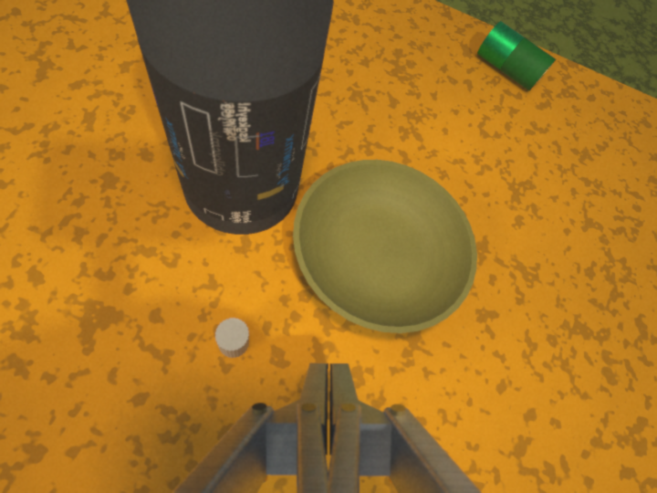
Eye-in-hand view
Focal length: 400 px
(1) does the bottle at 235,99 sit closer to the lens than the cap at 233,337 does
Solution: yes
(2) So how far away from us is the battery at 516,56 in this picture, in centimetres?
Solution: 29.2
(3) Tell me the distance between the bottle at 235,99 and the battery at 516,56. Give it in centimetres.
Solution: 24.9
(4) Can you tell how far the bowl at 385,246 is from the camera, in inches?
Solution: 9.0
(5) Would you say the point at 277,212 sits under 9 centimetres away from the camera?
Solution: no
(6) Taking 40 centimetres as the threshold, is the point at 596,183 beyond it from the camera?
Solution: no
